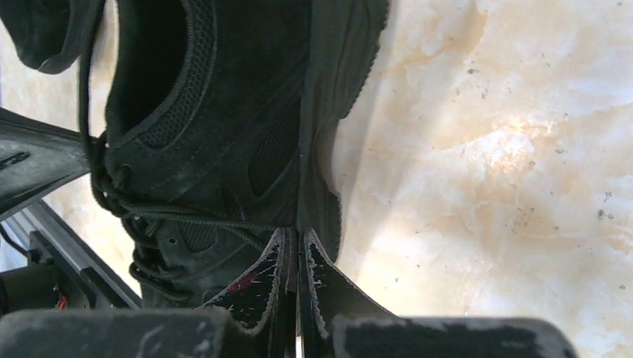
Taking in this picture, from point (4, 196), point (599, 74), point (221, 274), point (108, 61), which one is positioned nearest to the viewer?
point (599, 74)

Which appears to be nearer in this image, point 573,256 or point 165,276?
point 573,256

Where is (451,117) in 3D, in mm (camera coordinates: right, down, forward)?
(60, -27, 173)

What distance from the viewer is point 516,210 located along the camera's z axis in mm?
161

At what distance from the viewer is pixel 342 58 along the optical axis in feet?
0.57

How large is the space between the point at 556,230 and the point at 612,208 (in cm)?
2.0

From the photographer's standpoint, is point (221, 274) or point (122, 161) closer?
point (122, 161)

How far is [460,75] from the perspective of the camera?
0.17m

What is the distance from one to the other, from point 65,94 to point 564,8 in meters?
0.47

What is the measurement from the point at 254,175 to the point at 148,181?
1.70 inches

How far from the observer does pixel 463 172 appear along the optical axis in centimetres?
17.3

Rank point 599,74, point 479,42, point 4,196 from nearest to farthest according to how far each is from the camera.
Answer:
point 599,74 → point 479,42 → point 4,196

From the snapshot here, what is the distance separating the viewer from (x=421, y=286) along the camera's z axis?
19.1cm

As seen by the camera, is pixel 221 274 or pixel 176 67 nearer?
pixel 176 67

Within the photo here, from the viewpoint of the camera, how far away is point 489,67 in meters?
0.16

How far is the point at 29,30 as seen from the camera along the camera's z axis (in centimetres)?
31.9

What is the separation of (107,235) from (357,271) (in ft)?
1.02

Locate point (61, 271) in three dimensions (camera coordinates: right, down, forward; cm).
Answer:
(-31.5, 11.4, 46.6)

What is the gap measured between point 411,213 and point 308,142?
0.06 metres

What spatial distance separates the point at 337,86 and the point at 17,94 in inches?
22.12

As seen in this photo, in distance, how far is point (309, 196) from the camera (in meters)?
0.19

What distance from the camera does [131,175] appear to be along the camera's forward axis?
15.4cm

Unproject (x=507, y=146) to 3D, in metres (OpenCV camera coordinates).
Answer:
(0.079, -0.013, 0.160)
